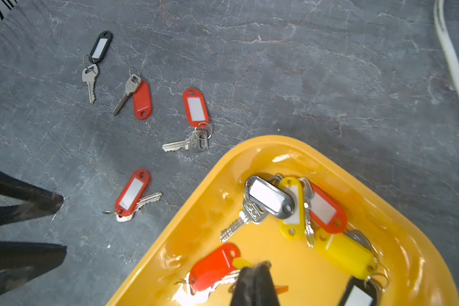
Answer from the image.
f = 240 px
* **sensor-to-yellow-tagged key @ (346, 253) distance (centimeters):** 18.6
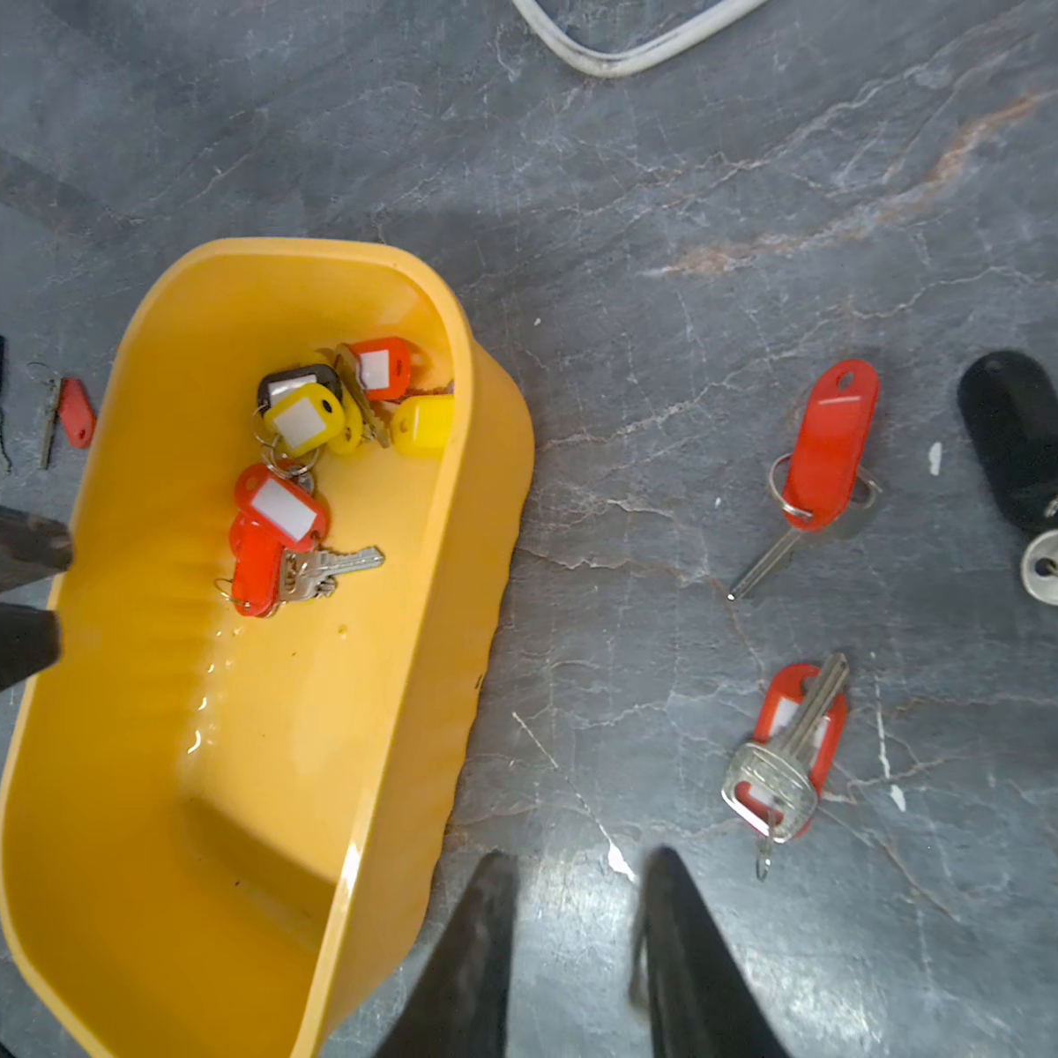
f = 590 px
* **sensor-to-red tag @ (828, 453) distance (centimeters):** 17.0
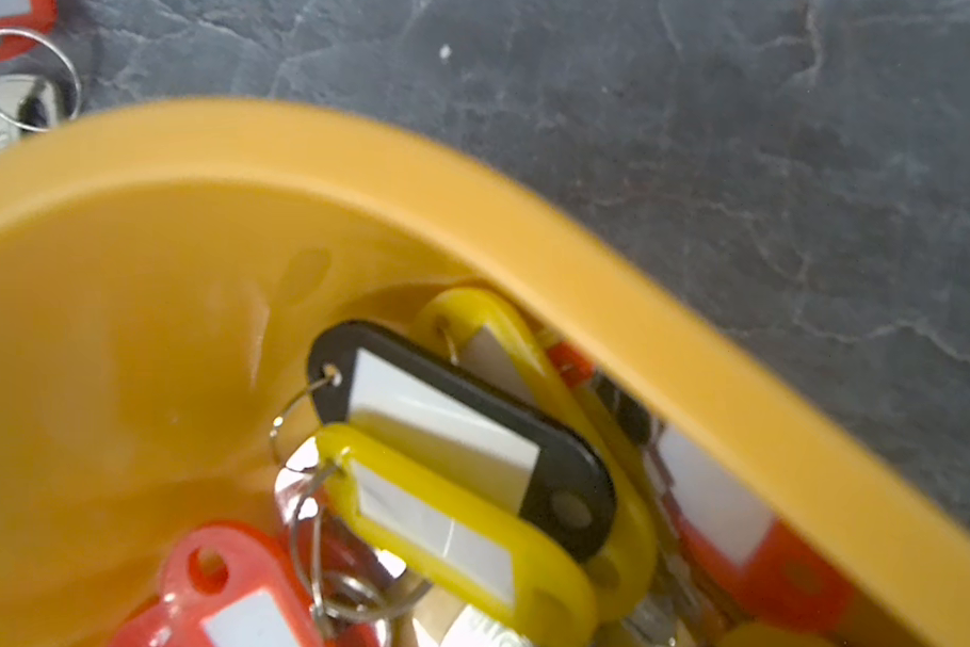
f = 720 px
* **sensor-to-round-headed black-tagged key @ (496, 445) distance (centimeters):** 9.4
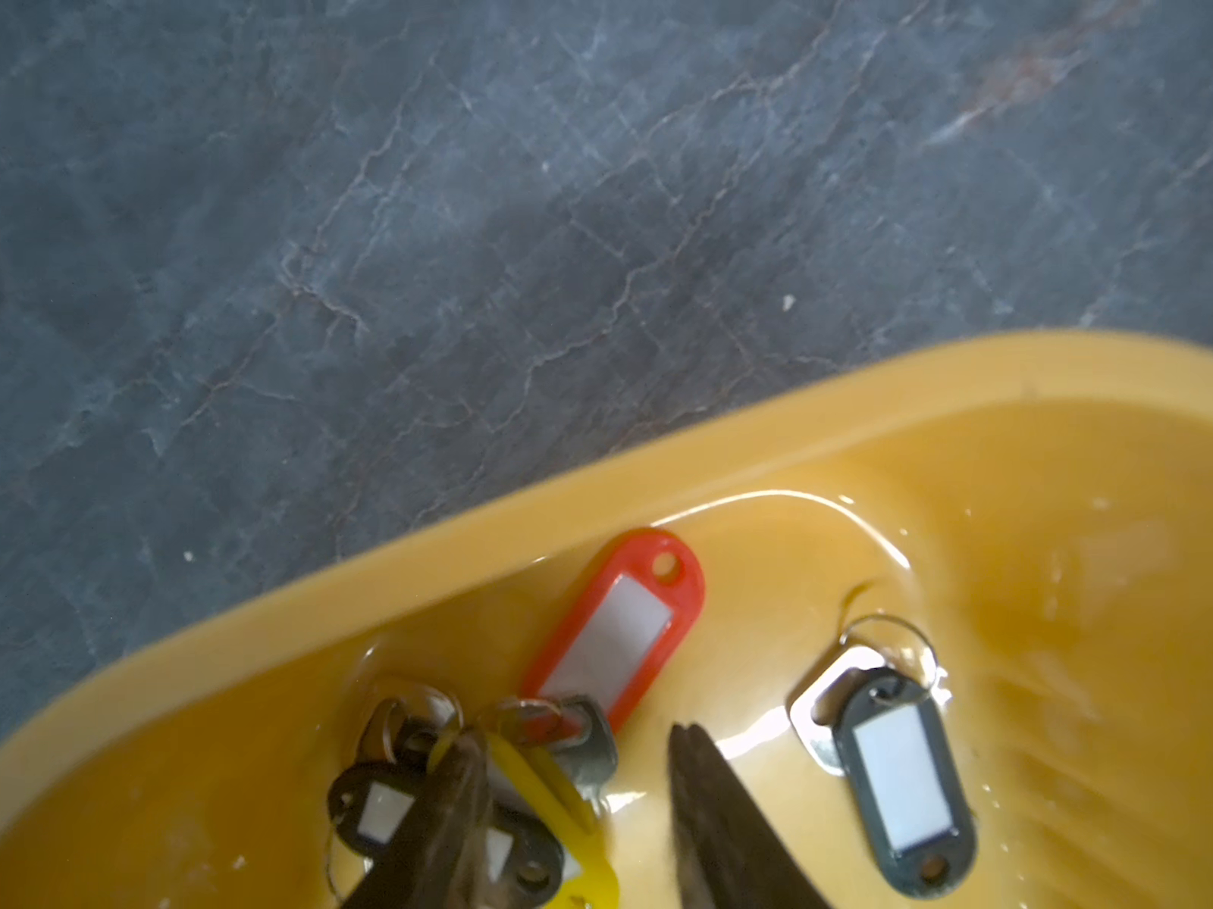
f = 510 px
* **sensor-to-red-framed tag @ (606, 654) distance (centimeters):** 10.5
